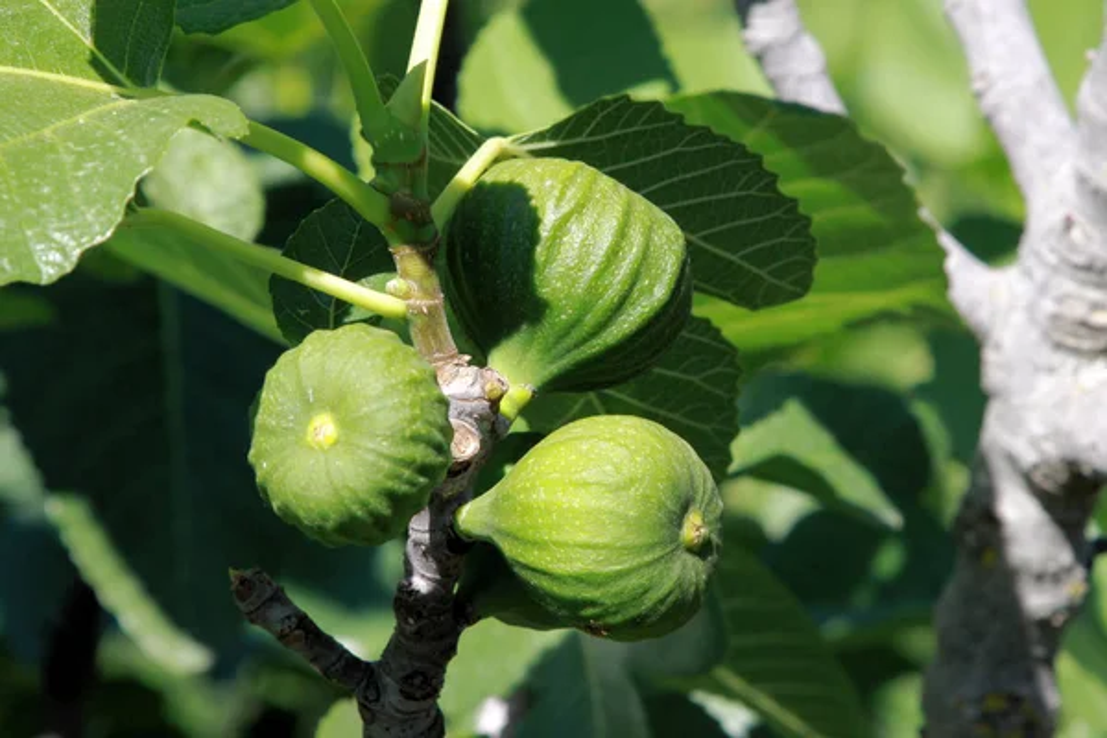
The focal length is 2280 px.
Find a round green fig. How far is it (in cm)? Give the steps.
Position in the image: (602, 530)
Endpoints: (464, 537), (720, 513)
Size in pixels = √((720 − 464)² + (537 − 513)²) = 257 px
Real size ≈ 4.5 cm
Distance from the camera = focal length × real size ÷ size in pixels = 2280 × 4.5 ÷ 257 = 39.9 cm
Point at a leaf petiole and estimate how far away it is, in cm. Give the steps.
Position in the image: (273, 261)
Endpoints: (137, 213), (406, 312)
Size in pixels = √((406 − 137)² + (312 − 213)²) = 287 px
Real size ≈ 5.1 cm
Distance from the camera = focal length × real size ÷ size in pixels = 2280 × 5.1 ÷ 287 = 40.5 cm
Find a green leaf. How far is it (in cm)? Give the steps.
Position in the image: (696, 194)
Endpoints: (582, 109), (810, 279)
Size in pixels = √((810 − 582)² + (279 − 109)²) = 284 px
Real size ≈ 6.0 cm
Distance from the camera = focal length × real size ÷ size in pixels = 2280 × 6.0 ÷ 284 = 48.2 cm
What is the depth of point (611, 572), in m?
0.394
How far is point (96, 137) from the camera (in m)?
0.390
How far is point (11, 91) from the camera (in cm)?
40.2
